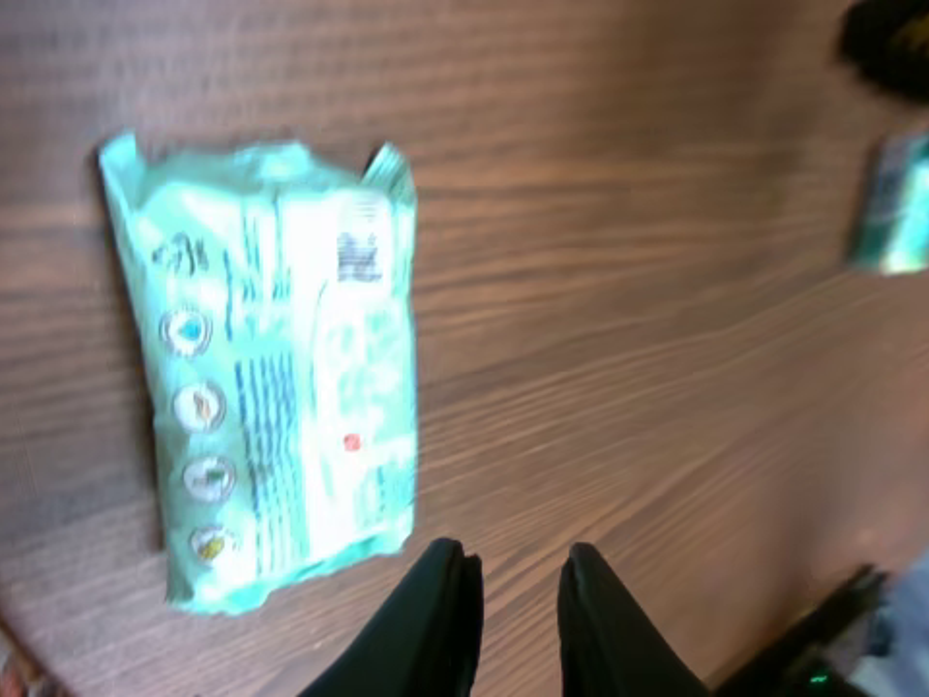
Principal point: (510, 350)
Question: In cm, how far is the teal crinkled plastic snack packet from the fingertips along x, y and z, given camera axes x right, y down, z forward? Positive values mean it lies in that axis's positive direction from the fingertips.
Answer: (-6.1, -6.2, 6.4)

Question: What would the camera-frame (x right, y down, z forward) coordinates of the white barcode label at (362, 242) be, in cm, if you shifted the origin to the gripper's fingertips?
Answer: (-4.0, -6.3, 8.0)

